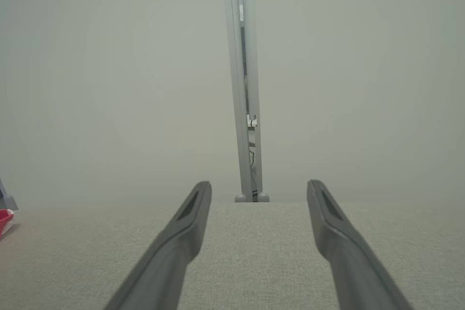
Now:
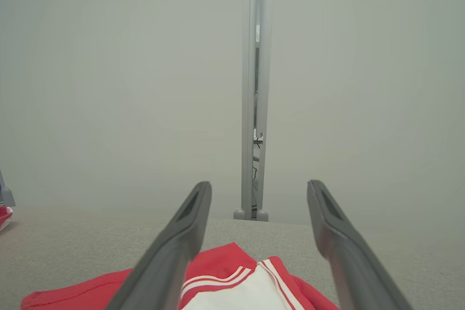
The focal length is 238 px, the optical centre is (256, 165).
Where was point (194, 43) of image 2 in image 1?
[178, 30]
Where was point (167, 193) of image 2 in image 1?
[167, 186]
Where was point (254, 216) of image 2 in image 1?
[255, 200]
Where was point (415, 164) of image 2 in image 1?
[411, 134]
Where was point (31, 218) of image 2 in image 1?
[33, 219]
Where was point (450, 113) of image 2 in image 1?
[443, 79]
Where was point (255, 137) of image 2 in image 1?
[249, 123]
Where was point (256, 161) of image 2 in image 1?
[252, 146]
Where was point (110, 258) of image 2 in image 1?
[114, 248]
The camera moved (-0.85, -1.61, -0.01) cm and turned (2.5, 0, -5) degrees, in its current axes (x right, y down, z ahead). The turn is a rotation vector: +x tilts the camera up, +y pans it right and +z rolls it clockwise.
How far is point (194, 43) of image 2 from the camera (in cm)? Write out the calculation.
In image 1: (178, 30)
Lens distortion: small
Without the rotation = (178, 30) rotated by (-2.5, 0, 5) degrees = (191, 37)
Shift in y = 37 − 43 = -6 px, too small to triangulate
Depth by eye ≈ 66.3 cm
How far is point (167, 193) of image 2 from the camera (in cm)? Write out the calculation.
In image 1: (167, 186)
Lens distortion: small
Without the rotation = (167, 186) rotated by (-2.5, 0, 5) degrees = (165, 189)
Shift in y = 189 − 193 = -4 px, too small to triangulate
Depth by eye ≈ 80.1 cm
